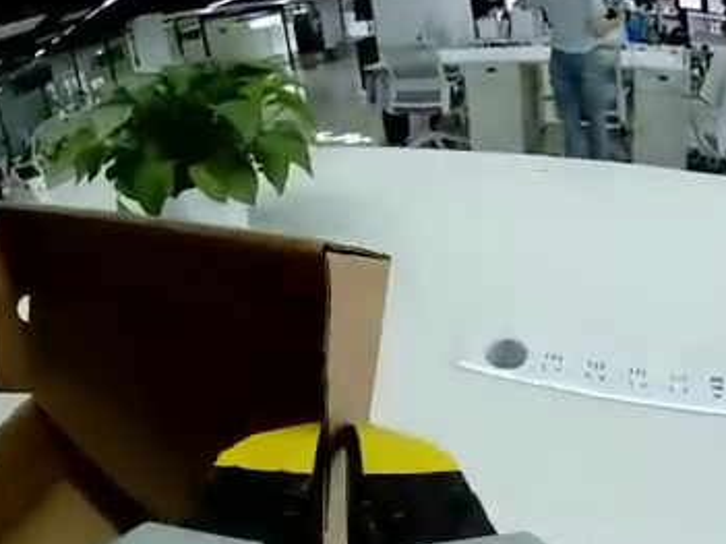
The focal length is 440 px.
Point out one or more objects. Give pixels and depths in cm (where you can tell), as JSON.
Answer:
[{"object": "white power strip", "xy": [605, 375], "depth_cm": 34.4}, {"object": "lid", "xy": [172, 331]}]

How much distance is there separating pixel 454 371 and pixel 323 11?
18.998 feet

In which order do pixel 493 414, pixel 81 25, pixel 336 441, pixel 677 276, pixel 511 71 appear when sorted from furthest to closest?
pixel 81 25
pixel 511 71
pixel 677 276
pixel 493 414
pixel 336 441

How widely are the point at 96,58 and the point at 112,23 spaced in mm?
546

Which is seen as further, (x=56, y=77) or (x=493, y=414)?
(x=56, y=77)

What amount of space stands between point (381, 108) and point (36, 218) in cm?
351.3

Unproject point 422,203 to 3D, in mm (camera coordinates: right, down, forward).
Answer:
(100, -112, 716)

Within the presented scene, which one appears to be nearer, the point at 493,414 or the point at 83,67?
the point at 493,414

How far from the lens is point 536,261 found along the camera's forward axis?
518mm

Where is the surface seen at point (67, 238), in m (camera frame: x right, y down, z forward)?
(-0.177, -0.015, 0.219)

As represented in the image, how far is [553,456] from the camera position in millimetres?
291

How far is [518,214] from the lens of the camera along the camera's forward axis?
0.637m

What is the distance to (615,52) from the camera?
2.077 metres

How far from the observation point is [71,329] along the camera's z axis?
235 mm

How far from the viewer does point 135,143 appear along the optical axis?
0.491 metres

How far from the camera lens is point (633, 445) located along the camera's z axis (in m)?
0.276

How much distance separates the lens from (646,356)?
1.142 feet

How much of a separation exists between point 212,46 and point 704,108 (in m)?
5.483
